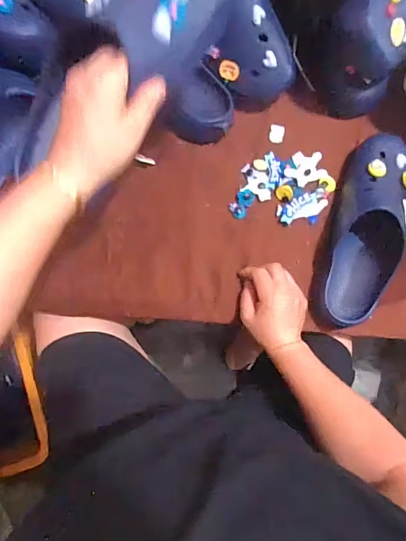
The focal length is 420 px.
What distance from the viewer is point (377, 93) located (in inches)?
23.66

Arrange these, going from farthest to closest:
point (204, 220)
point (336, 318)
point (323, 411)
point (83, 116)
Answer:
point (204, 220), point (336, 318), point (323, 411), point (83, 116)

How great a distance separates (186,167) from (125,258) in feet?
0.523

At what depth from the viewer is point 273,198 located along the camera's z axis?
1.995ft

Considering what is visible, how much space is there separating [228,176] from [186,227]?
9.9 cm

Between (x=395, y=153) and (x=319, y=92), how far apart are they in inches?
5.66

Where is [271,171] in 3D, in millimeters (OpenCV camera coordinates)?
(101, -142, 614)

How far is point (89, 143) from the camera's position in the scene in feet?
1.203

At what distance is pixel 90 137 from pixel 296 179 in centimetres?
33.4

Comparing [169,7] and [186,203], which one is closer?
[169,7]

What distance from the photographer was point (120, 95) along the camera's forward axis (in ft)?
1.206

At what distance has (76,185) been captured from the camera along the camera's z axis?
36.6 cm

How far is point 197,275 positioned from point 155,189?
0.138 metres

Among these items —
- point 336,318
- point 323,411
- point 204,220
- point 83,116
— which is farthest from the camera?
point 204,220

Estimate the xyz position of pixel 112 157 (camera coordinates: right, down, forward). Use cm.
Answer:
(-7.7, -9.6, 37.7)

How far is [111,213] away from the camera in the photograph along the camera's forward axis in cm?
59.4

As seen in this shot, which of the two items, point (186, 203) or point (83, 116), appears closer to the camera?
point (83, 116)

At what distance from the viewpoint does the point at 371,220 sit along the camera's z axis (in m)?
0.554

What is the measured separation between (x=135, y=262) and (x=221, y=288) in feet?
0.399

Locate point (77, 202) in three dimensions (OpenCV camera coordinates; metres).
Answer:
(-0.105, -0.056, 0.370)

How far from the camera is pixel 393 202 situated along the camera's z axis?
0.547 metres

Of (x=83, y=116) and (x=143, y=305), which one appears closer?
(x=83, y=116)

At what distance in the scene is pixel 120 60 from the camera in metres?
0.368
